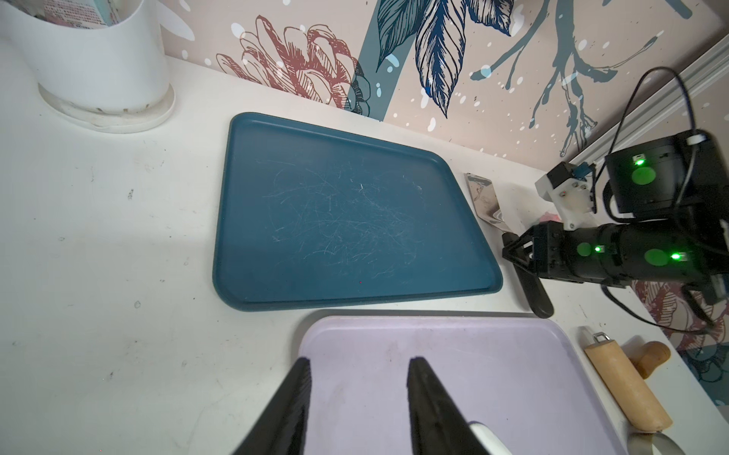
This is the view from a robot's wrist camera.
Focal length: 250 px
**Compute the depth of the spot at (463,223) in camera coordinates. Measure in cm. Roughly is fine. Tell me briefly.**
Depth: 43cm.

**How do the spot at (252,344) and the spot at (195,220) compare, which is closer to the camera? Tell me briefly.**
The spot at (252,344) is closest.

**Is the spot at (350,107) or is the spot at (530,345) the farther one from the camera? Tell me briefly.**
Farther: the spot at (350,107)

**Need depth of the spot at (262,334) from the camera. Measure in cm. Roughly is fine. Tell me briefly.**
It's 23cm away.

**Check: the spot at (551,106) nearer than 80cm to camera? Reply YES or NO.**
YES

**how far is the spot at (350,107) from the spot at (195,220) in real life
Measure in cm. Roughly is fine. Tell me briefly.**
approx 35cm

